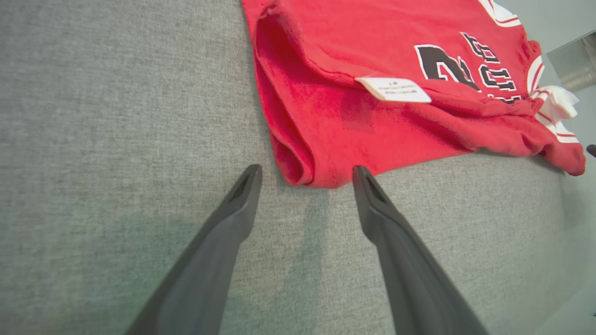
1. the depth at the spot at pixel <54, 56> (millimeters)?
91
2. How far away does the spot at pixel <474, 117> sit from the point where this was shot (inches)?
7.4
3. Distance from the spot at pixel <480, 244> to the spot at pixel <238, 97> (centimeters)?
21.1
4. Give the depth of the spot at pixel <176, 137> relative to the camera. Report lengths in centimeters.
10.4
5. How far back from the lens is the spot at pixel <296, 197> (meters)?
0.121
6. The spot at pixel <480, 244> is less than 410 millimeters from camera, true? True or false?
true
